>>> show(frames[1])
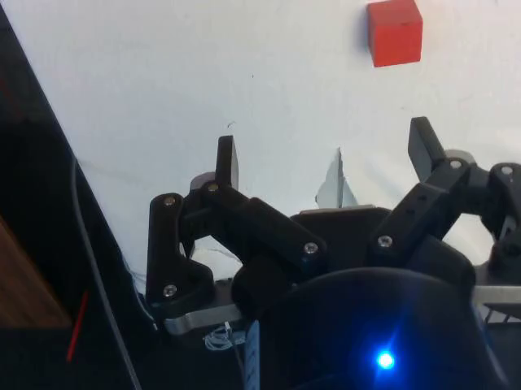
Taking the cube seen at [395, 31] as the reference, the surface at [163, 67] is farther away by 97 mm.
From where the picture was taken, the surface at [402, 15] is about 507 mm away.
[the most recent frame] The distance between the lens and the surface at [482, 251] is 859 mm.
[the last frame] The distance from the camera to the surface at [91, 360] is 1330 mm.
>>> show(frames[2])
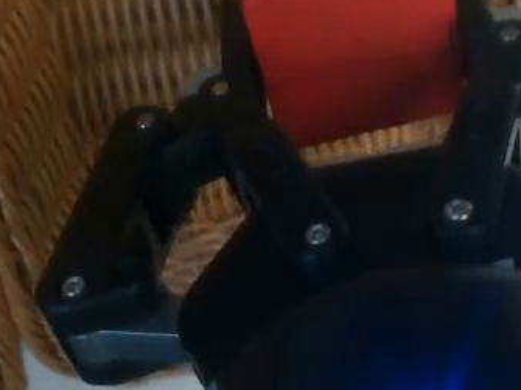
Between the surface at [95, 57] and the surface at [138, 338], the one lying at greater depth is the surface at [95, 57].
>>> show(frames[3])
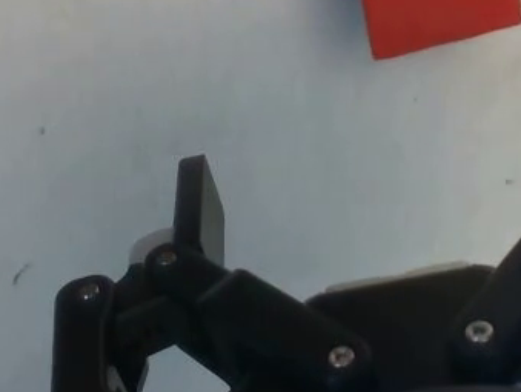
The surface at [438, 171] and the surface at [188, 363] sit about 163 mm from each other.
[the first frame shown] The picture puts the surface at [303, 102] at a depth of 633 mm.
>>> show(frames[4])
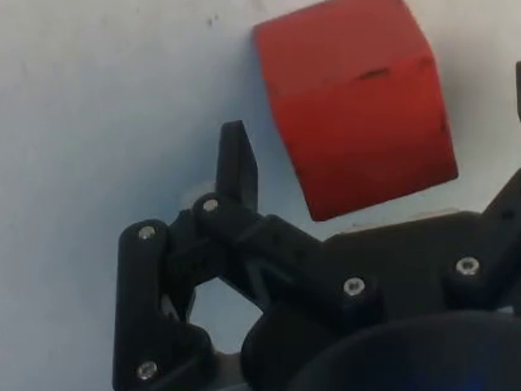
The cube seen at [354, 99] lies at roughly 217 mm from the camera.
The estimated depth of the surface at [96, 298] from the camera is 324 mm.
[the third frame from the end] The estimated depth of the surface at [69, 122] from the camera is 335 mm.
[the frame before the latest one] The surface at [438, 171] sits 398 mm from the camera.
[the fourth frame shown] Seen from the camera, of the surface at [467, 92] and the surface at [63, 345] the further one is the surface at [63, 345].
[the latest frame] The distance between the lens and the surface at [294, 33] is 242 mm.
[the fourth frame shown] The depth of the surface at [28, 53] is 254 mm.
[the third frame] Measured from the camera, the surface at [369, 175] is 399 mm away.
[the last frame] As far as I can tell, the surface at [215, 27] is 254 mm from the camera.
